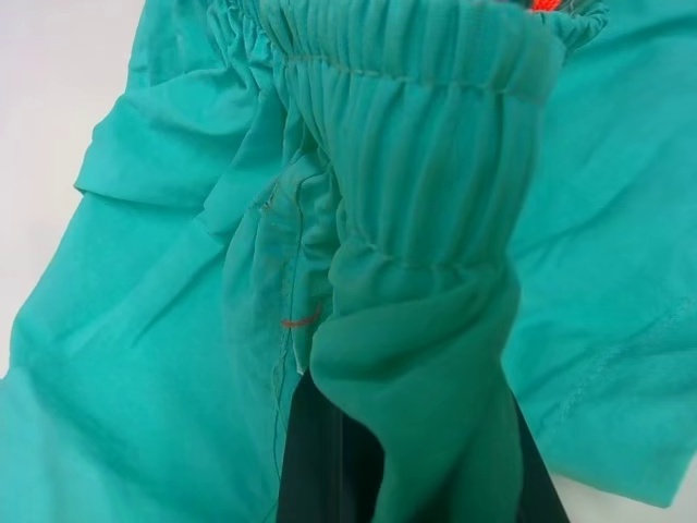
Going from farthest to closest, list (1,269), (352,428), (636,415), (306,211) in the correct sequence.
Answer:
(1,269)
(636,415)
(306,211)
(352,428)

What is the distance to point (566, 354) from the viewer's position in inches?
5.72

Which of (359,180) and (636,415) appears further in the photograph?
(636,415)

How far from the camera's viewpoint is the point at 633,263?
0.475 feet

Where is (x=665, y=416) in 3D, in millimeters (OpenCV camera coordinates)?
(99, 48, 134)

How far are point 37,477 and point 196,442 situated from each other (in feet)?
0.18

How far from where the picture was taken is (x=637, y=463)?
13.4 cm

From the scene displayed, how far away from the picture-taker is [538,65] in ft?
0.20

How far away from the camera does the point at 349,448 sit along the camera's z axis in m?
0.06

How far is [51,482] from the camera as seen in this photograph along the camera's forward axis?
0.454ft

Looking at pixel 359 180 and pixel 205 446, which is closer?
pixel 359 180

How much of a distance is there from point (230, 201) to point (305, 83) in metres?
0.07

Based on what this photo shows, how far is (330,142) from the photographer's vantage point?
68 millimetres

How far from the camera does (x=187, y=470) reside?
0.451 feet

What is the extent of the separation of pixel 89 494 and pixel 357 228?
137 mm

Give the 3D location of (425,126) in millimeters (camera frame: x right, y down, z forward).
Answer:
(11, -19, 60)

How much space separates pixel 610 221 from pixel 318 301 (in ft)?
0.38

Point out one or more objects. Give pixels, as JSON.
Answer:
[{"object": "gathered waistband", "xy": [436, 143]}]
